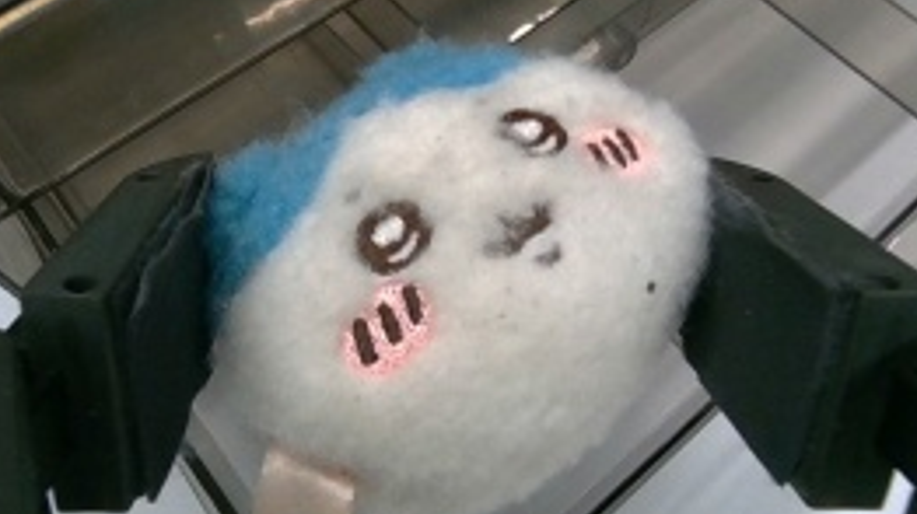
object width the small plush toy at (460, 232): 6 cm.
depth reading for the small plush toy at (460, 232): 8 cm.
